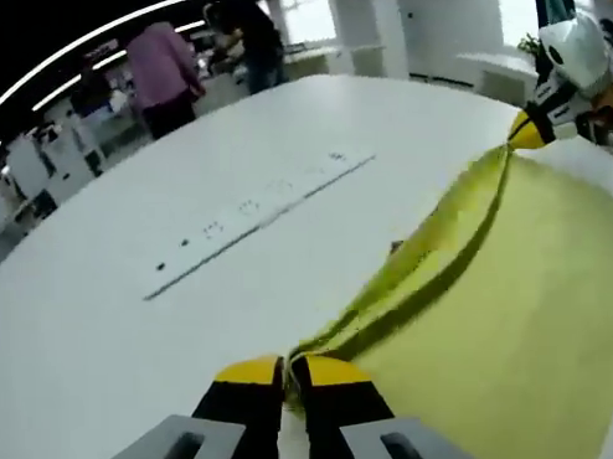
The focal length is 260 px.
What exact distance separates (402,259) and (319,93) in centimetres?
57.6

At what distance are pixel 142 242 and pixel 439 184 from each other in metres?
0.332

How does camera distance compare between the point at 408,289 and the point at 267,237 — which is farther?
the point at 267,237

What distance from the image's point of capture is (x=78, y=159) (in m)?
1.353

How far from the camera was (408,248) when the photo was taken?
0.539 ft

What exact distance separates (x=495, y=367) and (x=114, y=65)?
21.334 feet

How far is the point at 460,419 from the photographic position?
88mm

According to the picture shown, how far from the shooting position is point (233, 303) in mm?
180

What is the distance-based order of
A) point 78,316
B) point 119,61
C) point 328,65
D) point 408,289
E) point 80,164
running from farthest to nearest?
point 119,61 > point 328,65 > point 80,164 > point 78,316 > point 408,289

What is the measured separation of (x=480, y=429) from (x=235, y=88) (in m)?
2.377

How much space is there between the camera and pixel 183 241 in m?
0.246

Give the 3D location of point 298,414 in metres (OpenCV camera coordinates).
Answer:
(-0.003, 0.096, 0.113)

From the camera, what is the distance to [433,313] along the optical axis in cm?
13.7

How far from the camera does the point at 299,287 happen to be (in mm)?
181

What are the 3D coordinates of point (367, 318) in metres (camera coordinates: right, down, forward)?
(0.034, 0.048, 0.136)

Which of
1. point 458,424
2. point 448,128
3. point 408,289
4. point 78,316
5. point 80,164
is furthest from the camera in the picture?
point 80,164

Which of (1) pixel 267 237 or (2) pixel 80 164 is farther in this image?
(2) pixel 80 164

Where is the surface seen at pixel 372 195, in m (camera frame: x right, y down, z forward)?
(0.064, -0.033, 0.247)

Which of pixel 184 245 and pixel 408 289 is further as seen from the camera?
pixel 184 245

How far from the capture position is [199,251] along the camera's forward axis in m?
0.230

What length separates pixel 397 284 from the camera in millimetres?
152

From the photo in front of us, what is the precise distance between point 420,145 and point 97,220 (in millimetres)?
512

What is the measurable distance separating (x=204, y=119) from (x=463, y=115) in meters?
0.634
